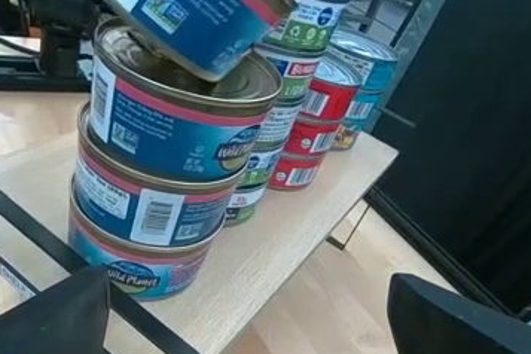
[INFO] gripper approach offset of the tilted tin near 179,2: 7.7 cm
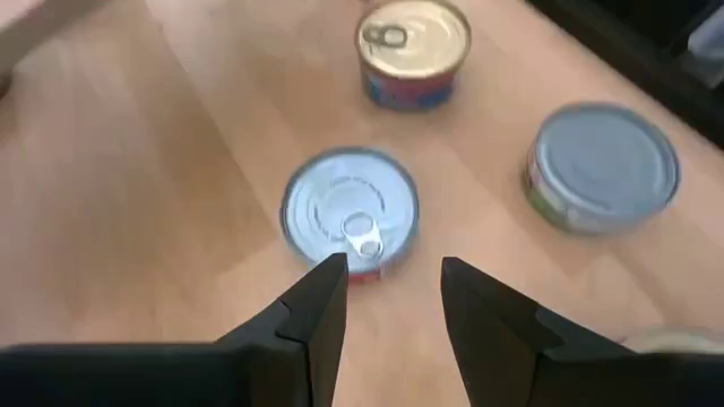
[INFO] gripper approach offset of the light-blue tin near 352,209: 11.2 cm
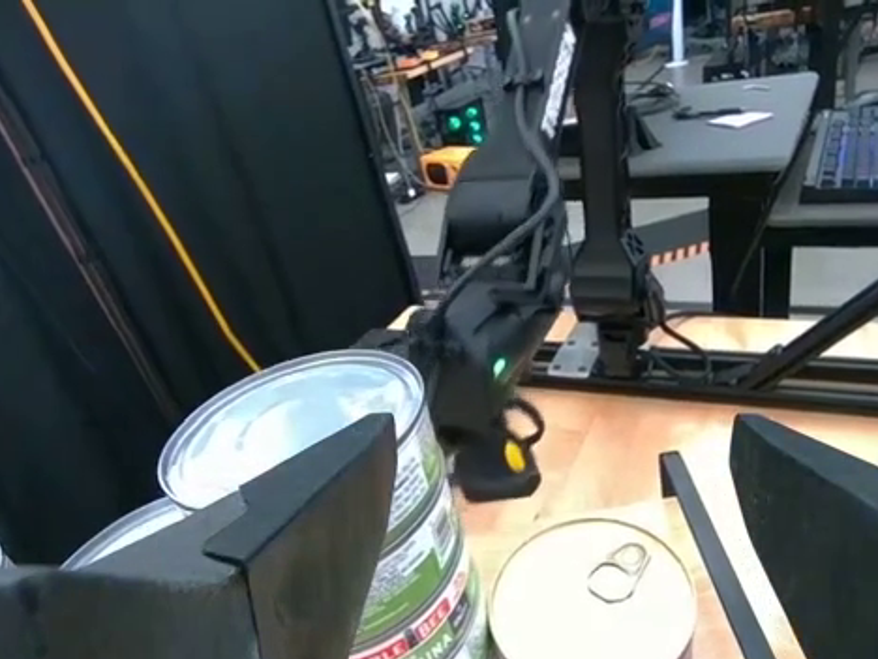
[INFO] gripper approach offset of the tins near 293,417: 8.2 cm
